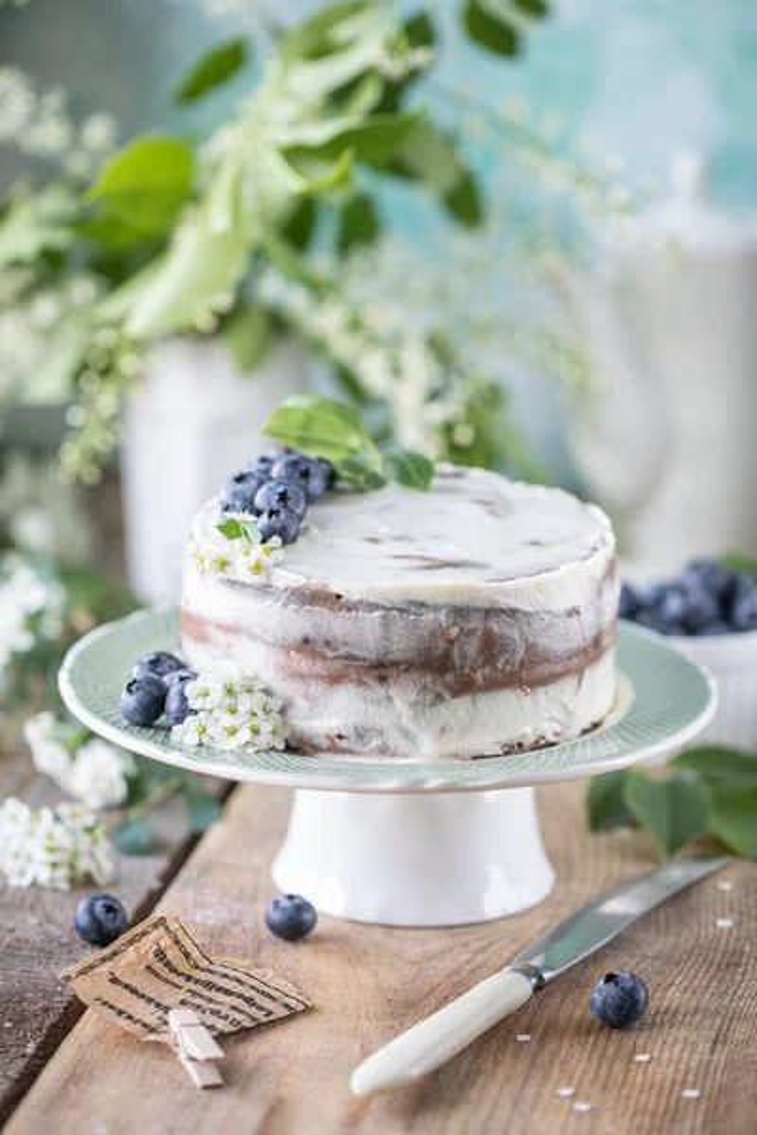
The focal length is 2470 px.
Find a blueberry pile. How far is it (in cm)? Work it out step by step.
Location: (277, 490)
Endpoints: (222, 509), (334, 471)
Size in the image = √((334 - 222)² + (509 - 471)²) = 118 px
Actual size ≈ 3.8 cm
Distance from the camera = focal length · actual size / size in the image = 2470 · 3.8 / 118 = 79.5 cm
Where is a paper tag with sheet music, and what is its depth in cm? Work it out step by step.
Location: (176, 984)
Endpoints: (65, 971), (311, 1003)
Size in the image = √((311 - 65)² + (1003 - 971)²) = 248 px
Actual size ≈ 7.5 cm
Distance from the camera = focal length · actual size / size in the image = 2470 · 7.5 / 248 = 74.7 cm
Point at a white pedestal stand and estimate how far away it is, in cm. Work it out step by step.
Location: (415, 855)
Endpoints: (279, 854), (547, 859)
Size in the image = √((547 - 279)² + (859 - 854)²) = 268 px
Actual size ≈ 8.8 cm
Distance from the camera = focal length · actual size / size in the image = 2470 · 8.8 / 268 = 81.1 cm
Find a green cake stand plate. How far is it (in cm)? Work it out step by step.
Location: (405, 803)
Endpoints: (65, 700), (689, 740)
Size in the image = √((689 - 65)² + (740 - 700)²) = 625 px
Actual size ≈ 20.4 cm
Distance from the camera = focal length · actual size / size in the image = 2470 · 20.4 / 625 = 80.6 cm
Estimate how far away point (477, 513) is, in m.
0.812
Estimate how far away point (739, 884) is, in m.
0.845
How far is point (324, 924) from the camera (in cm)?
80.6
